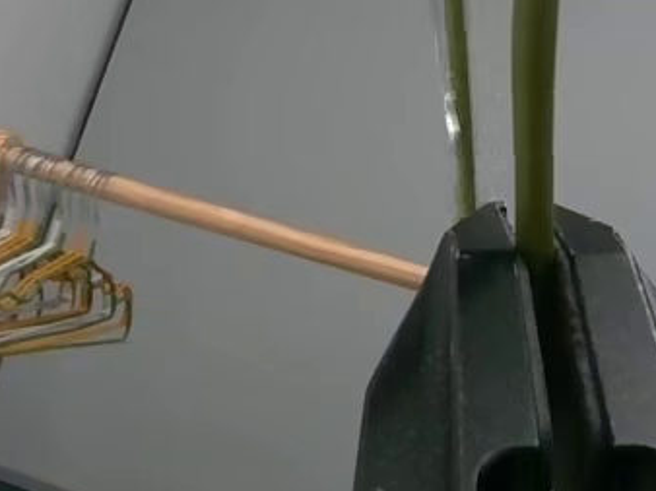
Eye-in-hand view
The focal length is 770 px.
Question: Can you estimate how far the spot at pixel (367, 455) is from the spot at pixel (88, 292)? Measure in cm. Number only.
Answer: 81.5

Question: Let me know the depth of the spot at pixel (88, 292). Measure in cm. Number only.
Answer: 84.3

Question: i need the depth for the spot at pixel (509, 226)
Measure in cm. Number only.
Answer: 8.1

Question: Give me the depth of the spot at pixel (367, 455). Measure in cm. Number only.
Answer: 6.7

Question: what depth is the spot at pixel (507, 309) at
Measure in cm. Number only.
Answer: 7.1

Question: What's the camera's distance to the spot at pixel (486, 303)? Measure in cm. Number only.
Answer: 7.1

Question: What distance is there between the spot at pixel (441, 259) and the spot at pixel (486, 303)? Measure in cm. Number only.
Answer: 0.9

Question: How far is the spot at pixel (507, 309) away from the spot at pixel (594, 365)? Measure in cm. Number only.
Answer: 1.0

